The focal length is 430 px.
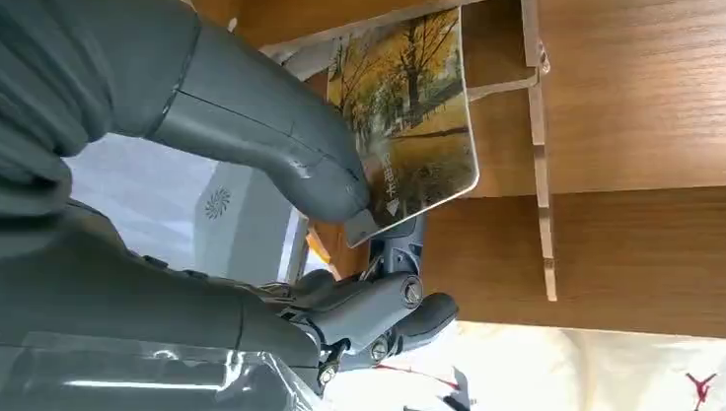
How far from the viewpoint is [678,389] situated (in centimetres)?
52.3

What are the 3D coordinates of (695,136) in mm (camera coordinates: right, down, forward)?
(139, -29, 174)

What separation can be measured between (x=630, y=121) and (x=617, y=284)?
0.07 metres

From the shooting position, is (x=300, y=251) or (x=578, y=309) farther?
(x=300, y=251)

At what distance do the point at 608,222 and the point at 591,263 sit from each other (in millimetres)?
23

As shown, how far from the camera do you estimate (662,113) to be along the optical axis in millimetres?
170

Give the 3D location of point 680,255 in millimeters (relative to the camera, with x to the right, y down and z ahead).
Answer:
(142, 23, 188)

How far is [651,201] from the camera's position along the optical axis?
20.4cm

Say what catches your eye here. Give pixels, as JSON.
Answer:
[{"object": "card", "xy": [406, 111]}]

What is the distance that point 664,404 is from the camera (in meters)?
0.52

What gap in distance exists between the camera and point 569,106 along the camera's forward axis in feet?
0.58

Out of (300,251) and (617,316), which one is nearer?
(617,316)

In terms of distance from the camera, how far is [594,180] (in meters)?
0.21

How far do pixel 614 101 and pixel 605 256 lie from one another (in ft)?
0.24

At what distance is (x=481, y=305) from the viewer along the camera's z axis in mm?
212

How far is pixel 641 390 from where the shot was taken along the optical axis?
526 mm
